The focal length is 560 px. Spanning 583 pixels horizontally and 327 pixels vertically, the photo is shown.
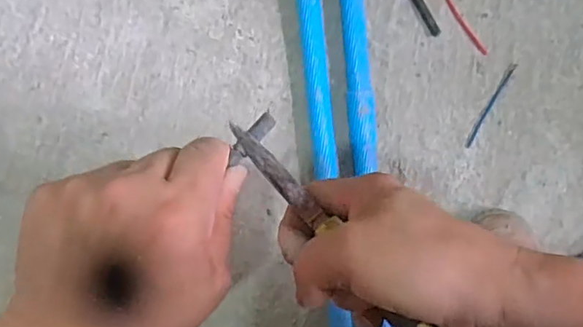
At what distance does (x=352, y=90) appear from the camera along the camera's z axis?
0.488 m

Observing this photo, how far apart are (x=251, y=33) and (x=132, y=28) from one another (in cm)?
9.9

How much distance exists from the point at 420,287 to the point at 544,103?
1.178 ft

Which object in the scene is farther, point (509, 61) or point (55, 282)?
point (509, 61)

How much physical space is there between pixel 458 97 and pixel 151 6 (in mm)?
281

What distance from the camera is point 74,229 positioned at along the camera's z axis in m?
0.237

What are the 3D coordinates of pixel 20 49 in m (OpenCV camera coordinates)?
(-0.219, -0.093, 0.496)

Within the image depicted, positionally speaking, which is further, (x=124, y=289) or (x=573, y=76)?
(x=573, y=76)

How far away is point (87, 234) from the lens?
235 mm

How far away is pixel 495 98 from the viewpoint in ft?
1.673

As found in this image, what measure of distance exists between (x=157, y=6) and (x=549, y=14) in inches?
13.86

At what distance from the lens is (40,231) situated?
0.243 metres

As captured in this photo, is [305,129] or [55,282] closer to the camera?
[55,282]

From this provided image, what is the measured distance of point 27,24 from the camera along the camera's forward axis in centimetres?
49.6

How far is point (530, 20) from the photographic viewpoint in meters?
0.505

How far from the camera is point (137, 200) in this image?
0.234m

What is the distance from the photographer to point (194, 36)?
501 millimetres

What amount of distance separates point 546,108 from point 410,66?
5.42 inches

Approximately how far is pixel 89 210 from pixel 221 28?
29.9cm

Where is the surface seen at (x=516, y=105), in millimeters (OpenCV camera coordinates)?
(212, -55, 510)

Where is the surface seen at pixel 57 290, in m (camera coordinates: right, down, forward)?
(-0.093, 0.051, 0.236)
